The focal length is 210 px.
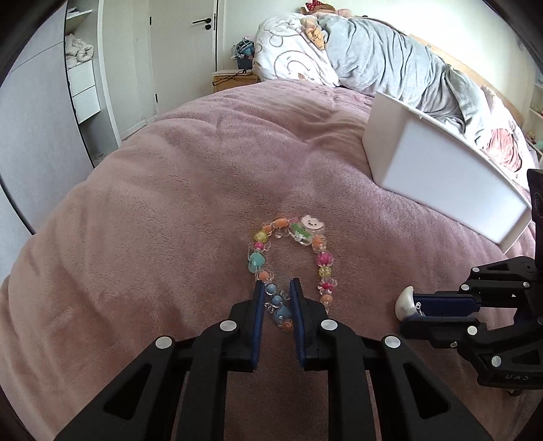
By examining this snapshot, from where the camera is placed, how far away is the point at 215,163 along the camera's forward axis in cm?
17.3

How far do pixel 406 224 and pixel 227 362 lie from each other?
0.621 feet

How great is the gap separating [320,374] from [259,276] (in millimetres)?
70

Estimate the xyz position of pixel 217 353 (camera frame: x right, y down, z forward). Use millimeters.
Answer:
(-20, 41, 62)

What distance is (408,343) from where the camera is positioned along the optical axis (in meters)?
0.105

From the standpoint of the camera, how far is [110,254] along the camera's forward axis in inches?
4.34

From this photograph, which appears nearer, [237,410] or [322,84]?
[237,410]

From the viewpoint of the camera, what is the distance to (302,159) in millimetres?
217

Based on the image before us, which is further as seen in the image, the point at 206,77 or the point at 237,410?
the point at 206,77

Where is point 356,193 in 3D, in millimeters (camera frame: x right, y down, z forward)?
(79, -40, 186)

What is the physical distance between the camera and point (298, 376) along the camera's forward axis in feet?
0.298

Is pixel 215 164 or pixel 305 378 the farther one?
pixel 215 164

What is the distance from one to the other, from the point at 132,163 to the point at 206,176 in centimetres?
8.4

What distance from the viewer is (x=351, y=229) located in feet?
0.518

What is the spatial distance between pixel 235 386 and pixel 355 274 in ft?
0.339

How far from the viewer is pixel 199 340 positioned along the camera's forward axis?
0.223 feet

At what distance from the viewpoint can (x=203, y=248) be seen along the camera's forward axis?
13.0cm

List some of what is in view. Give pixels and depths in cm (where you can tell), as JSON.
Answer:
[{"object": "white cat-face charm", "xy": [312, 221], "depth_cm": 15.3}, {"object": "beaded bracelet", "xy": [288, 261]}, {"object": "white box", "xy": [441, 176], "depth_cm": 16.9}]
